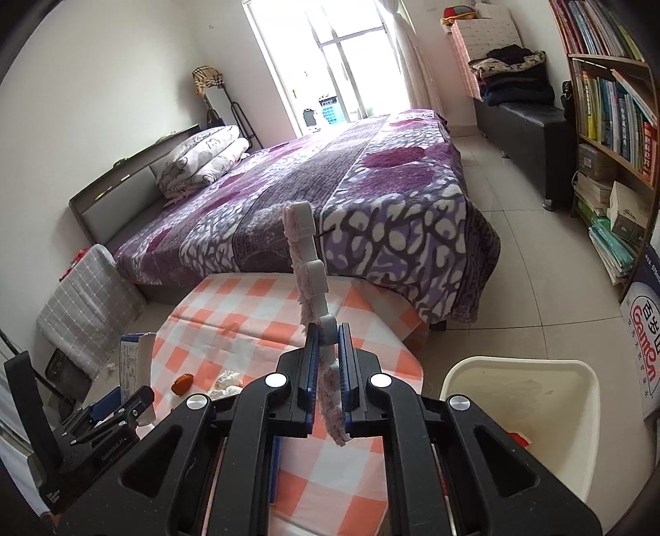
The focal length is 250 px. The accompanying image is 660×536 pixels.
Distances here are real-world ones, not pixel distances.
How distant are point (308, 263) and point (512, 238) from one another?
935 millimetres

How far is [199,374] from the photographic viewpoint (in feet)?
1.30

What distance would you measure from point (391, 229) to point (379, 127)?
37.14 inches

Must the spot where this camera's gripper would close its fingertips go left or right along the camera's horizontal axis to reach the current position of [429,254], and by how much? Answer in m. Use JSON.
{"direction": "right", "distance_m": 0.165}

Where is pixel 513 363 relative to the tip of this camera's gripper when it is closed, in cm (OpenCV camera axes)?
(22.6, 8.0, 11.0)

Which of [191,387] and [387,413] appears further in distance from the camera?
[191,387]

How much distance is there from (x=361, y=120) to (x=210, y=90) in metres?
1.76

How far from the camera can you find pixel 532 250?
672mm

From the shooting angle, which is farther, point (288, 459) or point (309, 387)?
point (288, 459)

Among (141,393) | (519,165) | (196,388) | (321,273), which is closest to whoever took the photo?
(321,273)

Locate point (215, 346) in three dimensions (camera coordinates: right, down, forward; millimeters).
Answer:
(-217, 147, 433)

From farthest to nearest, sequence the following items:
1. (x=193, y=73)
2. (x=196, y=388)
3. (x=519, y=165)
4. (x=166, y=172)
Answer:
1. (x=193, y=73)
2. (x=166, y=172)
3. (x=519, y=165)
4. (x=196, y=388)

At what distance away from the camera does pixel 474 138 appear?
1728 mm

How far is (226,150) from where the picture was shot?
1716 mm

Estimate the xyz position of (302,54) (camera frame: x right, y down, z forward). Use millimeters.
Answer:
(-285, -2183, 1880)

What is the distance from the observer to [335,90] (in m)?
2.04

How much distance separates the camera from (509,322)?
0.53m

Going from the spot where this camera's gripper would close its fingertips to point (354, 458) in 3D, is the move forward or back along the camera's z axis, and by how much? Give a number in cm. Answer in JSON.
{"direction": "forward", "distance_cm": 9.8}

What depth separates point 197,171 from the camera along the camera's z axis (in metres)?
1.53

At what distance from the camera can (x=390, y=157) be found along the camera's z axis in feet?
2.13

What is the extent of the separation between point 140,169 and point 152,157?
176 mm

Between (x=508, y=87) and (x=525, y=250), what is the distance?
3.542ft

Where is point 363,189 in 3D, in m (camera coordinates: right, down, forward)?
(0.073, -0.177, 0.541)

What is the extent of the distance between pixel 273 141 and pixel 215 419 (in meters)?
2.91

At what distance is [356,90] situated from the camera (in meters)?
1.99

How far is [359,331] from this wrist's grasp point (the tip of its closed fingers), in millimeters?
267

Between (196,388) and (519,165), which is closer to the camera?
(196,388)
